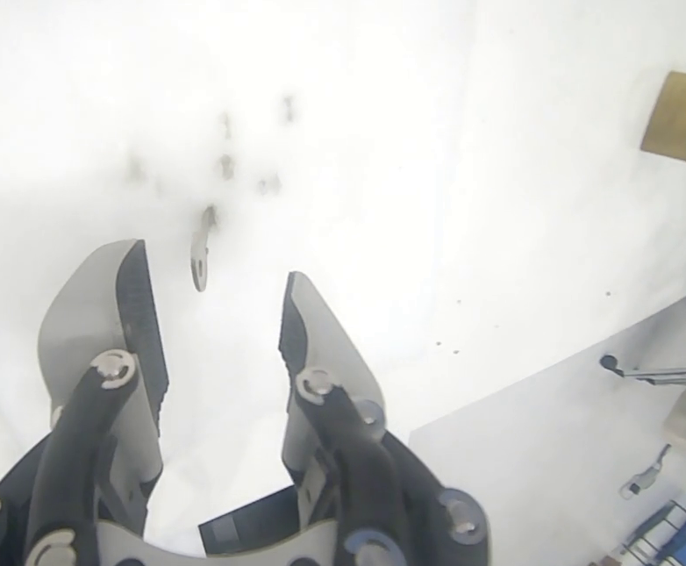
<question>Quick one: the small silver key at x=199, y=253 or the spot at x=510, y=340, which is farther out from the camera?</question>
<answer>The spot at x=510, y=340 is further.</answer>
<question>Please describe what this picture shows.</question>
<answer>A two-jawed gripper is positioned above a white surface bearing a small, slender metallic object and several blurry dark marks, with other items along the right side.</answer>
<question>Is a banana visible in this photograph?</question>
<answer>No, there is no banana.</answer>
<question>Which is nearer to us in this shot, the spot at x=611, y=370 or the spot at x=75, y=525?</question>
<answer>The spot at x=75, y=525, by the look of it.</answer>
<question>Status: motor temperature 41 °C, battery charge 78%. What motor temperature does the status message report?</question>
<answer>The reported motor temperature is 41 °C.</answer>
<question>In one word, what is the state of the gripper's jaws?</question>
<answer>Open</answer>
<question>Would you say the spot at x=679, y=326 lies more than 100 cm from where the camera is?</question>
<answer>Yes.</answer>
